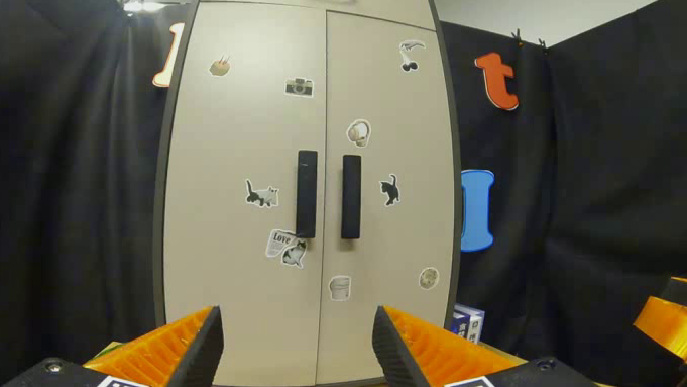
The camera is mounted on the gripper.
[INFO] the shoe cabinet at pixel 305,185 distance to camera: 46.0 centimeters
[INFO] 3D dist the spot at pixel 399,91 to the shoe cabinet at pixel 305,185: 25.4 centimeters
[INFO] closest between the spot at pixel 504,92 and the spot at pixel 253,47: the spot at pixel 253,47
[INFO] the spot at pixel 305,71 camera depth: 48.4 centimeters
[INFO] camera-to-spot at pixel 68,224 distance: 65.8 centimeters
